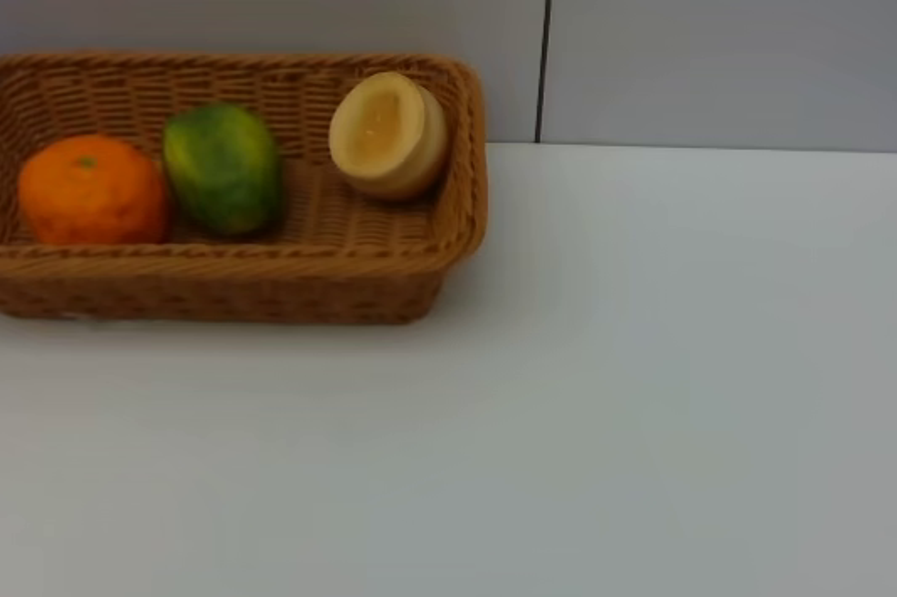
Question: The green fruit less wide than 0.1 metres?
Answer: Yes.

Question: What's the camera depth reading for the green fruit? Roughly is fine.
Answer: Looks like 0.54 metres.

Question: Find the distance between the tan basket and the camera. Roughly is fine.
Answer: Maybe 0.47 metres.

